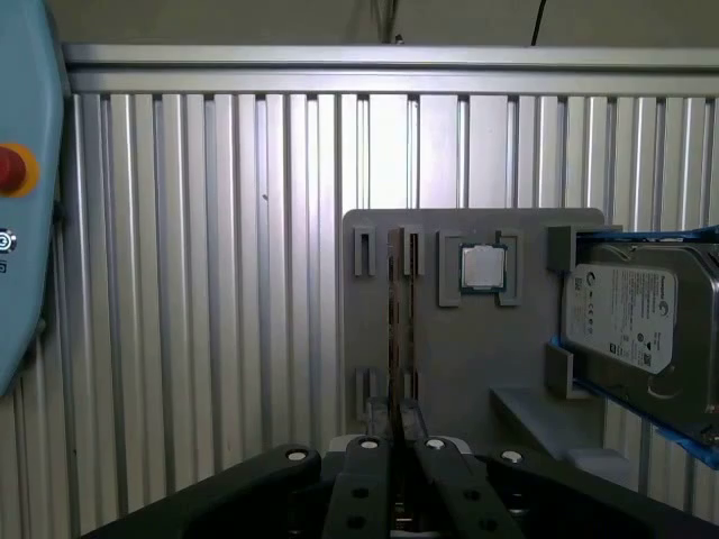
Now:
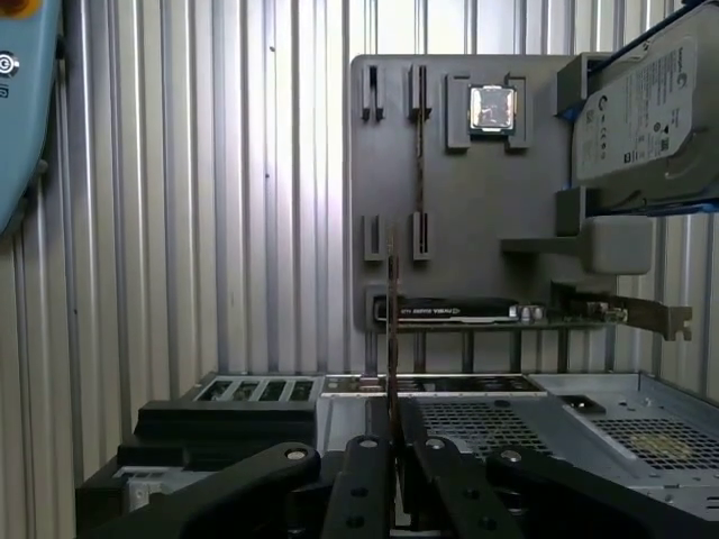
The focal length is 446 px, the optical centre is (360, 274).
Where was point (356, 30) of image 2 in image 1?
[348, 185]
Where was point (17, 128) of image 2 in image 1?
[15, 300]
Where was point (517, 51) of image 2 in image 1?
[509, 203]
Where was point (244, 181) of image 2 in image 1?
[238, 332]
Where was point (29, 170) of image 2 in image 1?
[28, 335]
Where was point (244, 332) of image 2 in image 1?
hidden
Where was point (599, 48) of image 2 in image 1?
[590, 200]
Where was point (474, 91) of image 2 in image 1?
[465, 251]
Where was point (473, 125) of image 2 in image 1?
[464, 283]
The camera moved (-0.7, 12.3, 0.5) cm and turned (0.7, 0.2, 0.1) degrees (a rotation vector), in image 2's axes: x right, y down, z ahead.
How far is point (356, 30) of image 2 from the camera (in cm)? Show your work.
Match in image 1: (348, 185)
Lens distortion: small
With the camera's turn undone = (348, 185) rotated by (-0.7, -0.2, -0.1) degrees = (346, 191)
Disparity in y = 191 − 30 = 161 px
Pixels from centre = 191 − 274 = -83 px
Depth = (focal length × move down − pixels from centre × move ahead) ÷ disparity = (446 × 12.3 − (-83) × 0.5) ÷ 161 = (5485.8 − (-41.5)) ÷ 161 = 5527.3 ÷ 161 = 34.3 cm
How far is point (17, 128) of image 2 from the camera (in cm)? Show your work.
Match in image 1: (15, 300)
Lens distortion: small
With the camera's turn undone = (15, 300) rotated by (-0.7, -0.2, -0.1) degrees = (12, 306)
Disparity in y = 306 − 128 = 178 px
Pixels from centre = 306 − 274 = 32 px
Depth = (focal length × move down − pixels from centre × move ahead) ÷ disparity = (446 × 12.3 − 32 × 0.5) ÷ 178 = (5485.8 − 16) ÷ 178 = 5469.8 ÷ 178 = 30.7 cm
